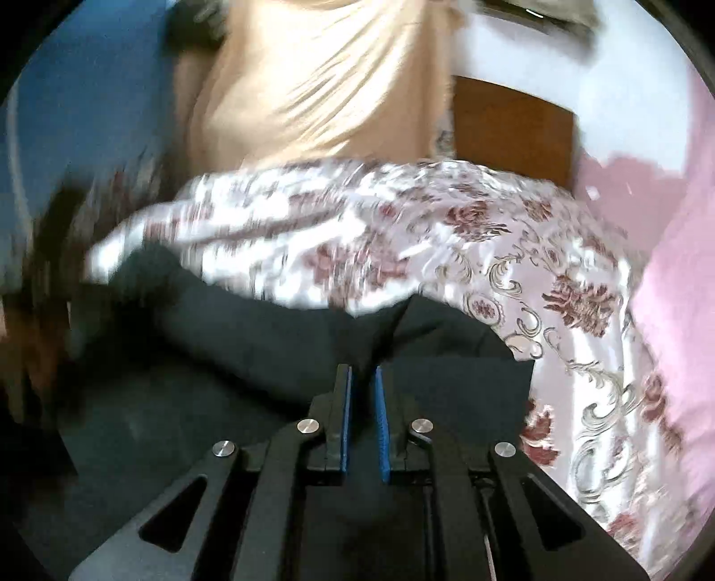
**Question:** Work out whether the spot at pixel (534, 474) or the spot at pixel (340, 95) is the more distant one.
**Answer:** the spot at pixel (340, 95)

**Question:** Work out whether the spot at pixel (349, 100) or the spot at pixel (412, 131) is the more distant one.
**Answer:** the spot at pixel (412, 131)

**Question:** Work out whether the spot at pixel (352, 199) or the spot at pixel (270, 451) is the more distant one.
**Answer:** the spot at pixel (352, 199)

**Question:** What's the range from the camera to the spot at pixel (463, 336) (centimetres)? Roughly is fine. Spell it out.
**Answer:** twenty-three centimetres

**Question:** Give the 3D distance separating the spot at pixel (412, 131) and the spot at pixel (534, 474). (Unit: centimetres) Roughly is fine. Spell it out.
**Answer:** one hundred thirty-seven centimetres

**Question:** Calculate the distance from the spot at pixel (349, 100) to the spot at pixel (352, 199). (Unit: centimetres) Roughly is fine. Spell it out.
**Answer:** sixty-seven centimetres

